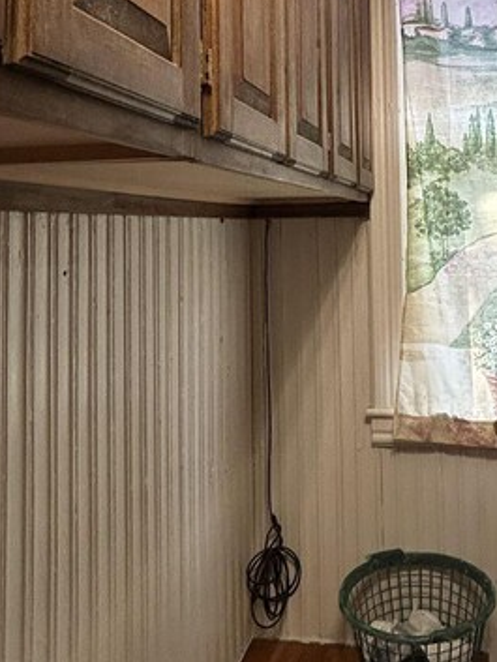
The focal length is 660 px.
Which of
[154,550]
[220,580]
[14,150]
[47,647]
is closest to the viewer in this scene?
[14,150]

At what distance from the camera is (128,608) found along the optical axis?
1413 mm

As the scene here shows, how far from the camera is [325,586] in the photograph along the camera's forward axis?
2.06m

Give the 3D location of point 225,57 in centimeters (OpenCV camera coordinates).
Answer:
(-3, -32, 72)

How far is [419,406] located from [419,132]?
0.76 m

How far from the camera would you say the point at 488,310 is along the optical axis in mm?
1743

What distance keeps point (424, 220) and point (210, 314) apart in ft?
2.07

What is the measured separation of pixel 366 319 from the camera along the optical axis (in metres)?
1.92

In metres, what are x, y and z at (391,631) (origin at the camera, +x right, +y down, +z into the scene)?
(0.39, 0.75, 1.87)

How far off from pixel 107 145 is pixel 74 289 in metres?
0.55

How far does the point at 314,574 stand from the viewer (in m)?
2.07

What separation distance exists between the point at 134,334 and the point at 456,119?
1027mm

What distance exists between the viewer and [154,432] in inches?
58.1

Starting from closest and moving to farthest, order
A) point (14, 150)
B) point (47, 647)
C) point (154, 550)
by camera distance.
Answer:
point (14, 150), point (47, 647), point (154, 550)

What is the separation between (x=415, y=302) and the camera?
5.94 feet

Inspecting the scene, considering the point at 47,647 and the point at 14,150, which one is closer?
the point at 14,150

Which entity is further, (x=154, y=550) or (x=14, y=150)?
(x=154, y=550)

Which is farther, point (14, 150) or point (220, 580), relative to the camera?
point (220, 580)

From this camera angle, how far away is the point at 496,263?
67.4 inches

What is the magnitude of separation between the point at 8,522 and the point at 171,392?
500mm

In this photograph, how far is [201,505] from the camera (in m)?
1.71

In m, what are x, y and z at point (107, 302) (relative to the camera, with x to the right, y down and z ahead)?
(-0.24, -0.07, 1.27)

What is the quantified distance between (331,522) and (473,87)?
1.31 meters
